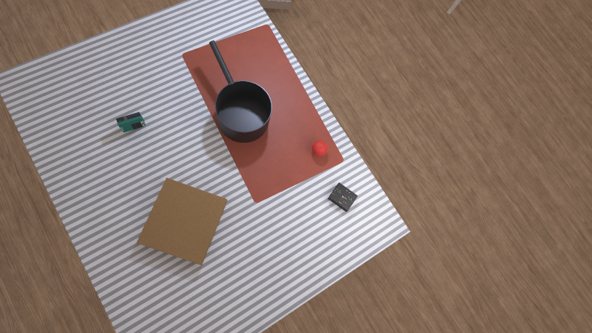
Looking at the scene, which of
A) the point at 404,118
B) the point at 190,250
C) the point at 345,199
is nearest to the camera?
the point at 190,250

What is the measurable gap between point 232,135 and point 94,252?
594mm

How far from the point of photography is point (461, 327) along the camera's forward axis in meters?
2.095

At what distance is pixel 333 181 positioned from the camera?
4.743 ft

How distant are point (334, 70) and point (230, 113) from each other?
1170mm

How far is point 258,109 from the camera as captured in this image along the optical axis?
1.479 m

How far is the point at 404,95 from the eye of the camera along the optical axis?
2.459 m

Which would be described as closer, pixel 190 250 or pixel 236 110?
pixel 190 250

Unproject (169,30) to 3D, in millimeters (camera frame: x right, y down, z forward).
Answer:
(-502, -539, 1524)

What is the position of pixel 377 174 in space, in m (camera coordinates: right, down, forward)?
(0.484, 0.049, 2.277)

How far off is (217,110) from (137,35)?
0.459 m

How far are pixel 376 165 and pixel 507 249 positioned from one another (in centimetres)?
90.8

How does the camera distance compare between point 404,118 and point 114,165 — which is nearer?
point 114,165

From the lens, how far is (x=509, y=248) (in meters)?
2.266

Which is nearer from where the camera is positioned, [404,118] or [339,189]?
[339,189]

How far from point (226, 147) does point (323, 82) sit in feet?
3.815

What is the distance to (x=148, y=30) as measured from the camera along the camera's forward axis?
4.957 ft

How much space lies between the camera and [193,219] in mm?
1295

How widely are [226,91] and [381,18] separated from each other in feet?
5.363

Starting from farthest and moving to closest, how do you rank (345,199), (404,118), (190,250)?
1. (404,118)
2. (345,199)
3. (190,250)

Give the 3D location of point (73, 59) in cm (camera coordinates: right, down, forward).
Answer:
(-83.0, -40.1, 143.2)

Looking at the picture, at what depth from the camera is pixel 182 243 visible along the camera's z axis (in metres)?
1.267

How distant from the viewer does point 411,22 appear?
2635mm
